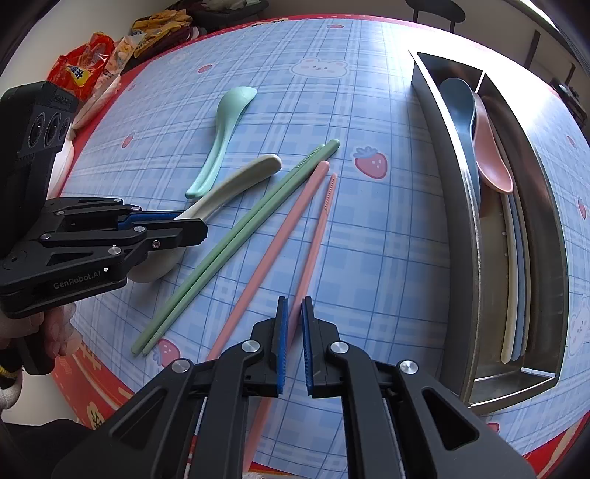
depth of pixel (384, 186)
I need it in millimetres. Roughly 143 mm
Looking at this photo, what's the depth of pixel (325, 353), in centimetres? Roughly 8.0 cm
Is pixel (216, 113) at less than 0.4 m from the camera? Yep
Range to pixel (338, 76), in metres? Roughly 0.187 m
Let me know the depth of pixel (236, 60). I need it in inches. Roughly 9.5 in
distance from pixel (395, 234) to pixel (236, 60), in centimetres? Roughly 31.7 cm
